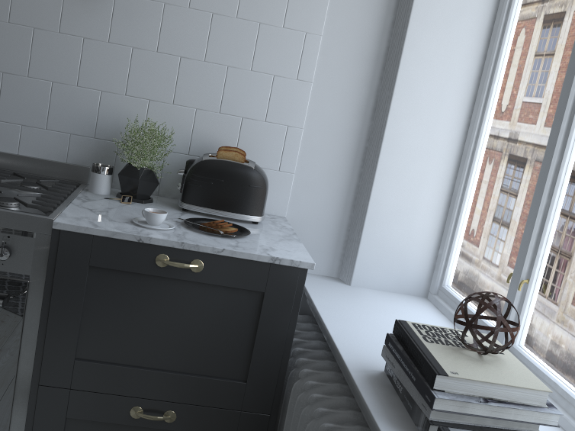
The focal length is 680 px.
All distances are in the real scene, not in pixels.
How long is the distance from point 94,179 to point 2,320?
0.60m

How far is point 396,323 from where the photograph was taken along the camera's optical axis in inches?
67.8

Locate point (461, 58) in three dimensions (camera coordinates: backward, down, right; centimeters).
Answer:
(-239, -55, 61)

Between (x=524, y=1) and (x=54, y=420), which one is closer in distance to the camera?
(x=54, y=420)

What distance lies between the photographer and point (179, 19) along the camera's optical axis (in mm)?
2318

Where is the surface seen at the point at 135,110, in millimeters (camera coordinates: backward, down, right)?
(-2359, -370, -535)

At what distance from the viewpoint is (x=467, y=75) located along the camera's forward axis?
241 centimetres

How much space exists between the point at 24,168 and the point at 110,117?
13.6 inches

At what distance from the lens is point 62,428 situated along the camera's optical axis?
6.28 feet

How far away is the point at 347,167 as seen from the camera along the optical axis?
251cm

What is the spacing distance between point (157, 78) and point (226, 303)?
893 millimetres

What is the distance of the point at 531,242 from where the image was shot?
6.28ft

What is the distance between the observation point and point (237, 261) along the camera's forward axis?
6.18 feet

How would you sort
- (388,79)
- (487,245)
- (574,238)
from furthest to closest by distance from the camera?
(388,79) > (487,245) > (574,238)

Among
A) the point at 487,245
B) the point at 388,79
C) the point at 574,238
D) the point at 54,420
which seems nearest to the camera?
the point at 574,238

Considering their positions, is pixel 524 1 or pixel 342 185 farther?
pixel 342 185

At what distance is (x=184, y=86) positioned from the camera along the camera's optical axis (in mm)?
2366

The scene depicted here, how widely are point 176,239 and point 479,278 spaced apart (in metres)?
1.03

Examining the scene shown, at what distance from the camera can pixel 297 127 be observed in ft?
8.05

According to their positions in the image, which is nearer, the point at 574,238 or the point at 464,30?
the point at 574,238

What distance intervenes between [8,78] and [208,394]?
127cm

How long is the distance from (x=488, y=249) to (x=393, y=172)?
1.44 feet

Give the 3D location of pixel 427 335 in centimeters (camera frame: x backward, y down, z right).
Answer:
(-165, 29, 34)
